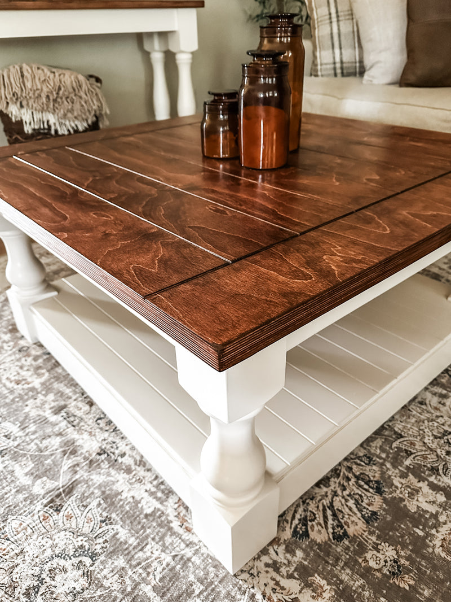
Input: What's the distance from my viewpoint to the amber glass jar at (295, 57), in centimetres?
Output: Roughly 158.0cm from the viewpoint.
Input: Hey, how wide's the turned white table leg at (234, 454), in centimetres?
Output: Roughly 11.1cm.
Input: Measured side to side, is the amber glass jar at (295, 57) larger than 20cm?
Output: No.
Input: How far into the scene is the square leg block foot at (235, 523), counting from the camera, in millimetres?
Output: It's 1223mm away.
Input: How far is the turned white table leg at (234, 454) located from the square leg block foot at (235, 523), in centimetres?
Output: Estimated: 13.1cm.
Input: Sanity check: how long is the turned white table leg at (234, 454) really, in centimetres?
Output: I'd say 36.3cm.
